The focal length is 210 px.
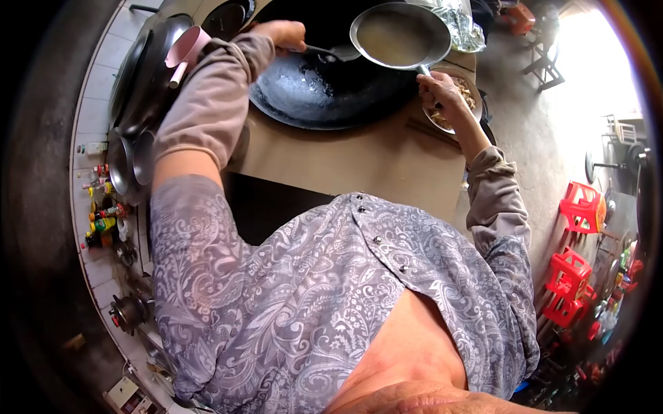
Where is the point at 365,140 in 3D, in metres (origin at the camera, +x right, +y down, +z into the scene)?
(0.090, -0.153, 0.499)

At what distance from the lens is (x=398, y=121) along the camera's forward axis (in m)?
0.48

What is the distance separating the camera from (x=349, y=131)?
50.3cm

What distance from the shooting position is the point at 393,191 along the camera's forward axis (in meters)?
0.51

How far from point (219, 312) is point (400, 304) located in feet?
0.49

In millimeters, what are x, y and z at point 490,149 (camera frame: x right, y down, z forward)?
(265, -88, 265)

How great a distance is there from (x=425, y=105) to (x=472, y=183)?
184 millimetres

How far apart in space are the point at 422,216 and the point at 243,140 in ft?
1.47

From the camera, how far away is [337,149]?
50.9 centimetres

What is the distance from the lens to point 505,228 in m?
0.24

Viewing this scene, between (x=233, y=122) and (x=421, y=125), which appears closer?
(x=233, y=122)

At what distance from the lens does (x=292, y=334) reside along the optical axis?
0.425 ft

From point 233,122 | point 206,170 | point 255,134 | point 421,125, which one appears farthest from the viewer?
point 255,134

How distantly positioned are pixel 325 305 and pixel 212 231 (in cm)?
11.4

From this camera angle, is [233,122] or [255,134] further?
[255,134]

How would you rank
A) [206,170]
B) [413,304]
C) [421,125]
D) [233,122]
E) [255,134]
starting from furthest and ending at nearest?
1. [255,134]
2. [421,125]
3. [233,122]
4. [206,170]
5. [413,304]

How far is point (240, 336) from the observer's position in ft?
0.38

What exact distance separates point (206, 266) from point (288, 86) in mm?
613

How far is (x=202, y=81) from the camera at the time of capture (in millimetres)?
188

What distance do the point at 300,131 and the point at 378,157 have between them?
8.20 inches

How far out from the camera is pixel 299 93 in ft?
1.94

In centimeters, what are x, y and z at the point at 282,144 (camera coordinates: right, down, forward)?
(-12.0, -15.4, 53.2)
